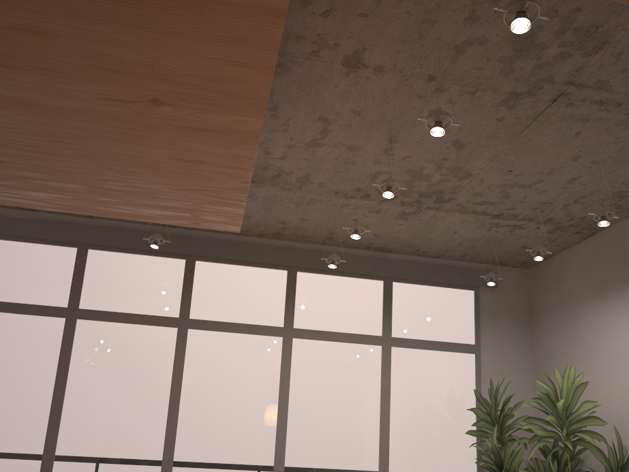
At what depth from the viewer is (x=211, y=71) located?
2.20m

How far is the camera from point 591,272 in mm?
5545

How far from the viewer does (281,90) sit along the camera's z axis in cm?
368

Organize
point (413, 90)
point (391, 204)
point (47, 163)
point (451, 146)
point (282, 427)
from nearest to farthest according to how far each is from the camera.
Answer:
point (47, 163) → point (413, 90) → point (451, 146) → point (391, 204) → point (282, 427)

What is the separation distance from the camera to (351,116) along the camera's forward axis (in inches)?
154

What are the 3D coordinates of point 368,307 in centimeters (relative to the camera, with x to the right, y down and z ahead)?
(55, 74, 616)

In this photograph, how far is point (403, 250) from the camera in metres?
6.32

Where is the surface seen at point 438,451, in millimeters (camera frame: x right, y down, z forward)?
(1229, 2133, 5809)

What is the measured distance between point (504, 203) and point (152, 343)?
3.42 meters

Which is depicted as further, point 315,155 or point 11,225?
point 11,225

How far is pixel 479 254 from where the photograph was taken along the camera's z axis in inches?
247

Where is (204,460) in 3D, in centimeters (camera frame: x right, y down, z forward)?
(-101, 205, 538)

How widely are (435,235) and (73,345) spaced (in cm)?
356

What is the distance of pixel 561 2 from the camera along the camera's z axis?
287 cm

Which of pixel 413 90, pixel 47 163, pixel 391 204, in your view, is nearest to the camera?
pixel 47 163

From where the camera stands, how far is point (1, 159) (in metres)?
2.97

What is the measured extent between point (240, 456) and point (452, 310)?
264 centimetres

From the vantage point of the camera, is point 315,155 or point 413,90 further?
point 315,155

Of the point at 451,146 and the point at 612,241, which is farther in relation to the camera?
the point at 612,241

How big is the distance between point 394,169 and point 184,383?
2812 mm

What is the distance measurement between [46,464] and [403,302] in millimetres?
3695

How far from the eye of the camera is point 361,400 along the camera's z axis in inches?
230

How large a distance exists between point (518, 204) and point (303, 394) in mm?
2644
